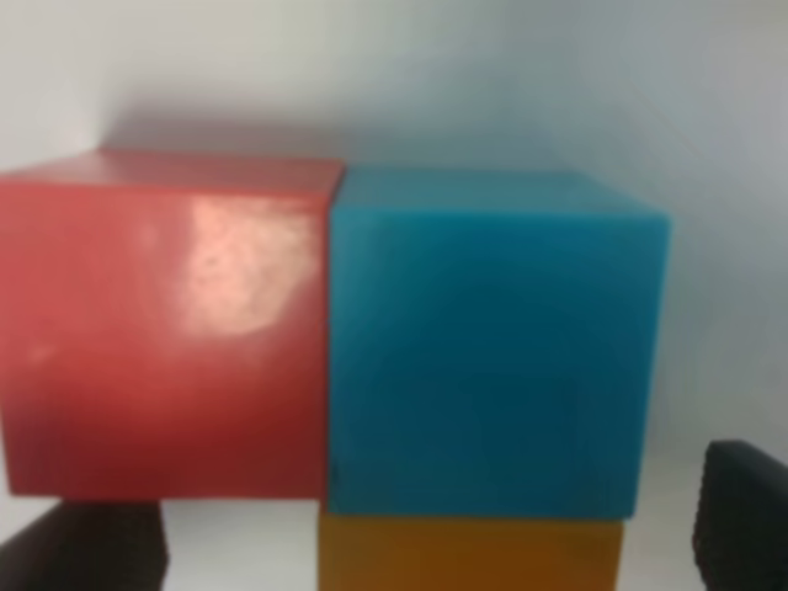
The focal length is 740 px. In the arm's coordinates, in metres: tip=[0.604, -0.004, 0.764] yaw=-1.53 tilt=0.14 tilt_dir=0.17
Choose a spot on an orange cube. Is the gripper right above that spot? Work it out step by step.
Orange cube: at (468, 555)
Spot straight below the gripper: (420, 490)
Offset right in the image ≈ 0.006 m
Offset up in the image ≈ -0.001 m
Image right, in the arm's axes = (cos(yaw), sin(yaw)) = (cos(-1.53), sin(-1.53)) = (0.041, -0.999)
Image up, in the arm's axes = (-sin(yaw), cos(yaw)) = (0.999, 0.041)
Move = offset right × image right + offset up × image up = 0.006 × (0.041, -0.999) + (-0.001) × (0.999, 0.041) = (-0.001, -0.006) m
Target = tip + move = (0.604, -0.004) + (-0.001, -0.006) = (0.603, -0.010) m
Distance to move = √((-0.001)² + (-0.006)²) = 0.006 m
Lined up (within 0.02 m)? 0.006 < 0.02, so yes
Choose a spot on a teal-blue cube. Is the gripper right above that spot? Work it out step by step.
Teal-blue cube: at (486, 346)
Spot straight below the gripper: (420, 490)
Offset right in the image ≈ 0.007 m
Offset up in the image ≈ 0.031 m
Image right, in the arm's axes = (cos(yaw), sin(yaw)) = (cos(-1.53), sin(-1.53)) = (0.041, -0.999)
Image up, in the arm's axes = (-sin(yaw), cos(yaw)) = (0.999, 0.041)
Move = offset right × image right + offset up × image up = 0.007 × (0.041, -0.999) + 0.031 × (0.999, 0.041) = (0.031, -0.006) m
Target = tip + move = (0.604, -0.004) + (0.031, -0.006) = (0.635, -0.010) m
Distance to move = √(0.031² + (-0.006)²) = 0.032 m
Lined up (within 0.02 m)? 0.032 ≥ 0.02, so no
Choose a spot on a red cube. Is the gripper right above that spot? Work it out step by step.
Red cube: at (166, 325)
Spot straight below the gripper: (420, 490)
Offset right in the image ≈ -0.033 m
Offset up in the image ≈ 0.032 m
Image right, in the arm's axes = (cos(yaw), sin(yaw)) = (cos(-1.53), sin(-1.53)) = (0.041, -0.999)
Image up, in the arm's axes = (-sin(yaw), cos(yaw)) = (0.999, 0.041)
Move = offset right × image right + offset up × image up = -0.033 × (0.041, -0.999) + 0.032 × (0.999, 0.041) = (0.031, 0.034) m
Target = tip + move = (0.604, -0.004) + (0.031, 0.034) = (0.635, 0.030) m
Distance to move = √(0.031² + 0.034²) = 0.046 m
Lined up (within 0.02 m)? 0.046 ≥ 0.02, so no
